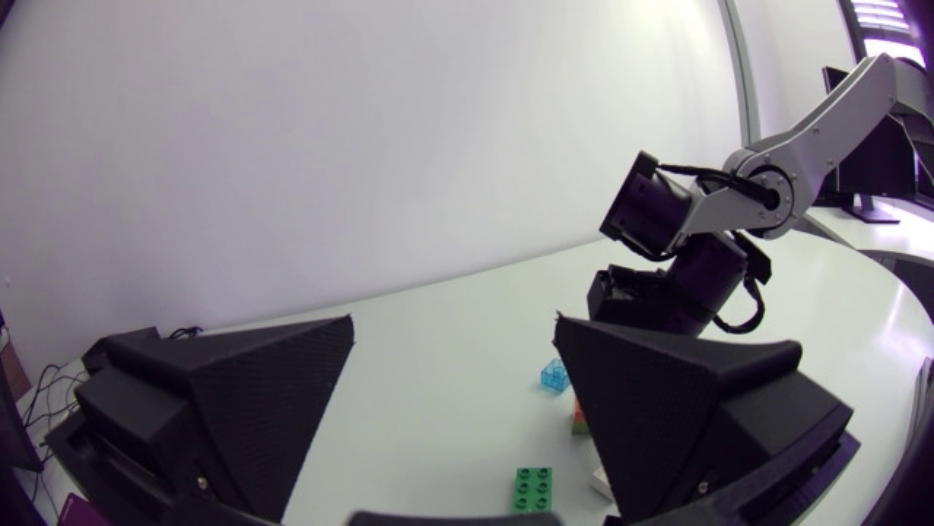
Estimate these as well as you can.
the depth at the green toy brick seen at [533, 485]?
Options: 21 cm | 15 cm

21 cm

